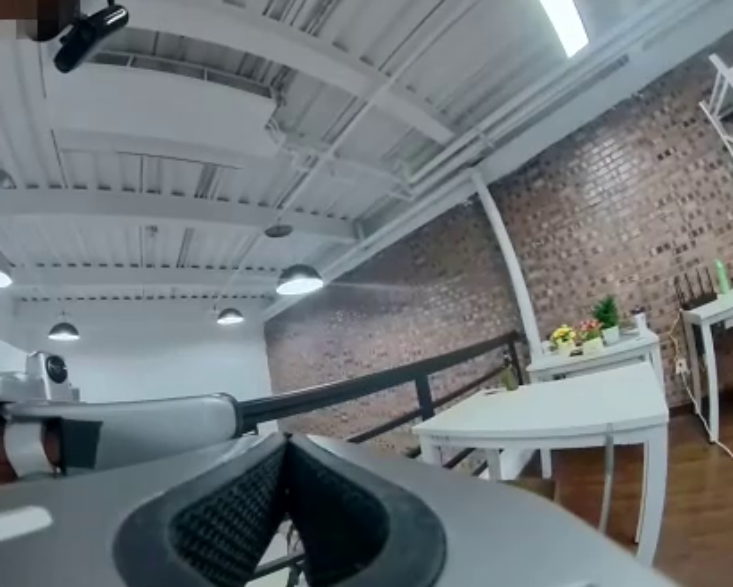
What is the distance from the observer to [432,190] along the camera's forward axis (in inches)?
114.24

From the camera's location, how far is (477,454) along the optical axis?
259.4 centimetres

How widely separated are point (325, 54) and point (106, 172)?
207.8 cm

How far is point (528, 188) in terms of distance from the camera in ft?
7.703

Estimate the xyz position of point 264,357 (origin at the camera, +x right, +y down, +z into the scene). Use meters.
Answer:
(-2.323, 1.517, 5.878)

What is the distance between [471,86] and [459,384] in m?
2.816

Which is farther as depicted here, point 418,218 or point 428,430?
point 418,218

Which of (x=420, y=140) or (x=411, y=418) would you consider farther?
(x=420, y=140)

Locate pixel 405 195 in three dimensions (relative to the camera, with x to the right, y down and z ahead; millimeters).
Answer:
(441, -1036, 2883)

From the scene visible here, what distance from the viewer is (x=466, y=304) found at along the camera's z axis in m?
2.834

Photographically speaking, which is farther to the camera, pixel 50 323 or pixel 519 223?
pixel 50 323

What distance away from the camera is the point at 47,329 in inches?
112.15

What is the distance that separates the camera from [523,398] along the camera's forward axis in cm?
102.0

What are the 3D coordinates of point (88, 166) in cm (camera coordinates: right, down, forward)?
(-226.8, -115.8, 140.2)

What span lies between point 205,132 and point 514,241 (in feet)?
8.721

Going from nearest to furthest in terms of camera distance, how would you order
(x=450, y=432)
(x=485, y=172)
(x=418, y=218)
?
(x=450, y=432)
(x=485, y=172)
(x=418, y=218)

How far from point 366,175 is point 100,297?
5.431m

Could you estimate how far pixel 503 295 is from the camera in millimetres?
2562

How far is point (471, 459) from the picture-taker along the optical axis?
262.6cm

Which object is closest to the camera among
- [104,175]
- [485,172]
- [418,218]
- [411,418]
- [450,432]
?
[450,432]

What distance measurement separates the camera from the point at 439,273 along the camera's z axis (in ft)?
9.991

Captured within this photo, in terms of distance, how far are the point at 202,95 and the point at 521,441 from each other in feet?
7.021

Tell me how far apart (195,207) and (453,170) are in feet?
8.755
